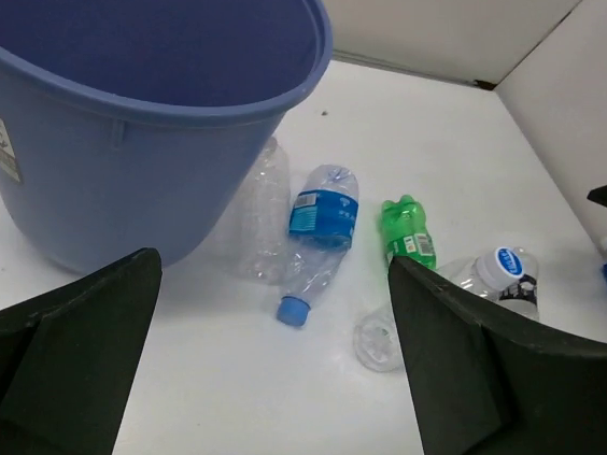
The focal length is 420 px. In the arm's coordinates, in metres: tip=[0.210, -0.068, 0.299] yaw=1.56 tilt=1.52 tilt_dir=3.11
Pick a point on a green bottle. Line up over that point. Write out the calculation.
Green bottle: pixel (403, 218)
Where the gripper would land: (153, 411)
Offset right in the image: about 0.263 m
Offset up in the image: about 0.246 m
Image right, in the arm's axes = (cos(yaw), sin(yaw)) = (cos(1.56), sin(1.56)) = (0.011, 1.000)
Image up, in the arm's axes = (-sin(yaw), cos(yaw)) = (-1.000, 0.011)
Move = offset right * image right + offset up * image up = 0.263 * (0.011, 1.000) + 0.246 * (-1.000, 0.011) = (-0.243, 0.266) m
Goal = tip + move = (0.210, -0.068) + (-0.243, 0.266) = (-0.033, 0.198) m
Length of the move = sqrt((-0.243)^2 + 0.266^2) = 0.360 m
Lined up to begin with (within 0.02 m)? 0.360 >= 0.02, so no
